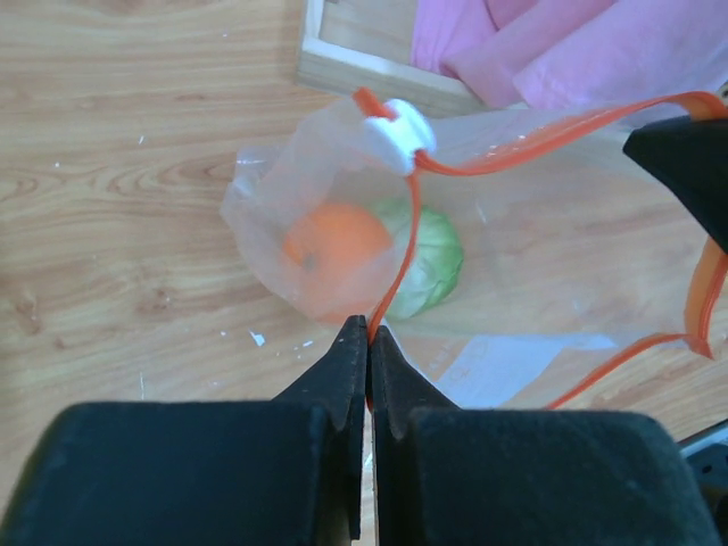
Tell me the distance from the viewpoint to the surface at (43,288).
0.327 m.
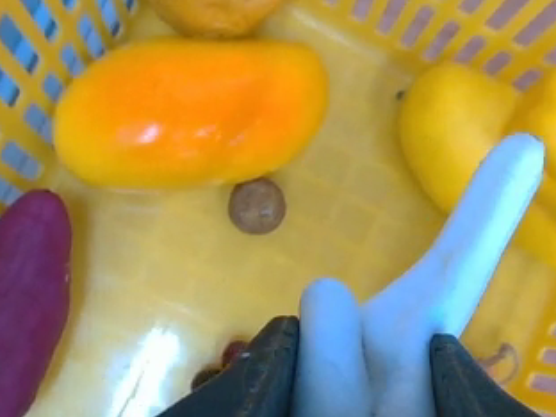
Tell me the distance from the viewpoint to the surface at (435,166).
0.320 m.
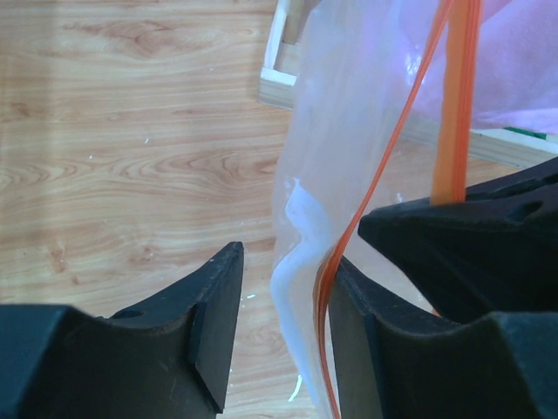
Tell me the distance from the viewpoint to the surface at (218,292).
0.100 m.
